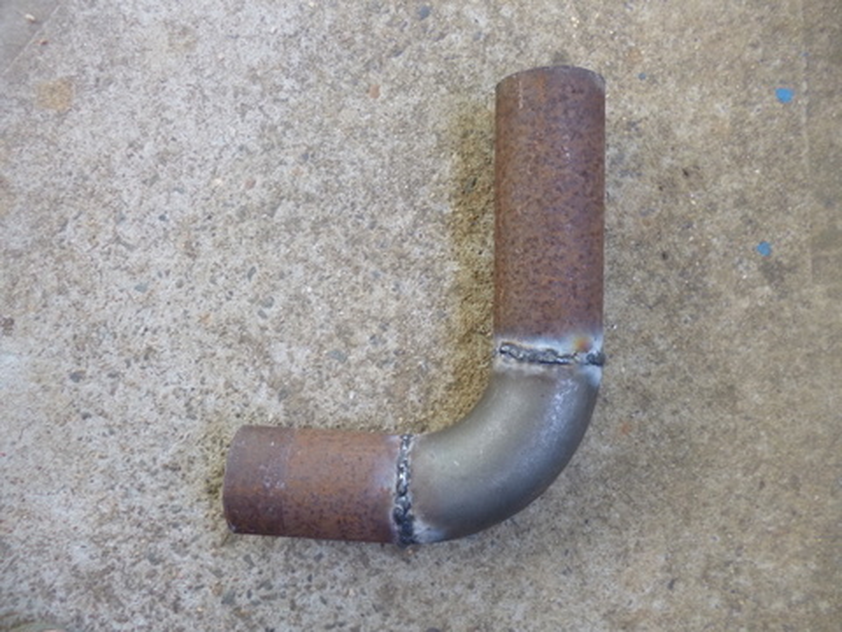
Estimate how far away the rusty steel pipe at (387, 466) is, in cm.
33.2
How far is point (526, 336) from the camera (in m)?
0.301
